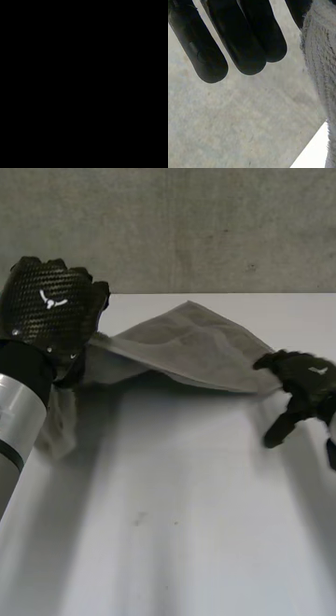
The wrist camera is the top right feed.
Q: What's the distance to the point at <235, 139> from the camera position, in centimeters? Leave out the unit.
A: 71.2
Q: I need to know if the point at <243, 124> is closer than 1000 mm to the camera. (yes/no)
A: yes
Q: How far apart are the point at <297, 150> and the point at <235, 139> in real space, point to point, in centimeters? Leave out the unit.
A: 18.7
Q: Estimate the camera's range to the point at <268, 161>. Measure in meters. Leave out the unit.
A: 0.722
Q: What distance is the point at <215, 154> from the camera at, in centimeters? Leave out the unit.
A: 70.2
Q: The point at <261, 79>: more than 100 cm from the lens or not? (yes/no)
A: no
